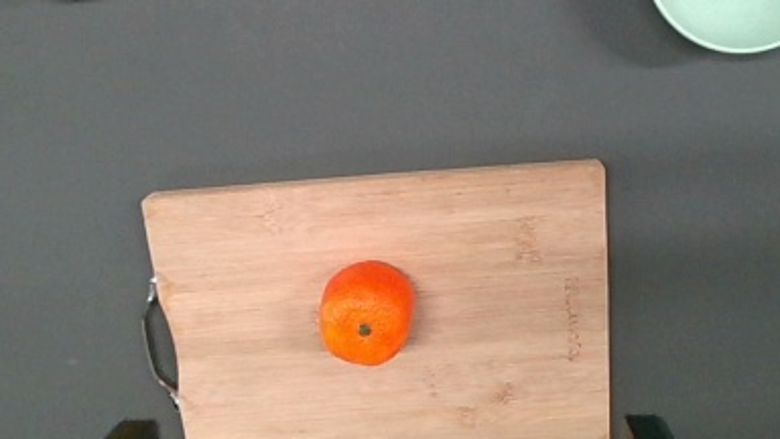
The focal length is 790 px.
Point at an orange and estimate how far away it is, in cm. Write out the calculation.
Position in the image: (368, 309)
Edges: (356, 362), (376, 260)
Size in the image = sqrt((376 - 356)^2 + (362 - 260)^2) = 104 px
Physical size: about 7.1 cm
Distance from the camera = focal length * physical size / size in the image = 790 * 7.1 / 104 = 53.9 cm
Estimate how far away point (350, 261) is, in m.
0.574
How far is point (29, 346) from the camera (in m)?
0.603
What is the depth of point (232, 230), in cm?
56.7
